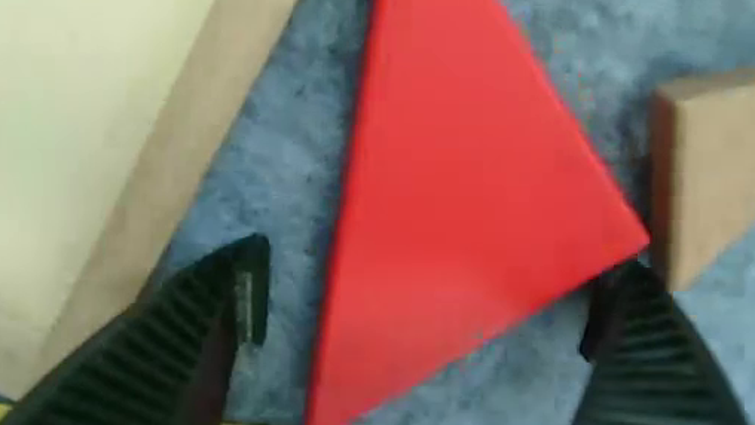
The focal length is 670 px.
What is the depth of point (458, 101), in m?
0.097
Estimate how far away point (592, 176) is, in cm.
10.0
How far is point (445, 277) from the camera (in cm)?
10.6
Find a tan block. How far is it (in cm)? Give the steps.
Pixel: (709, 171)
Edge pixels: (708, 75), (708, 263)
Apparent size = 263 - 75 = 188 px
Physical size ≈ 2.9 cm
Distance from the camera = focal length · physical size / apparent size = 670 · 2.9 / 188 = 10.3 cm
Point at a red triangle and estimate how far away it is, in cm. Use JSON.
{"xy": [457, 171], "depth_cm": 10.1}
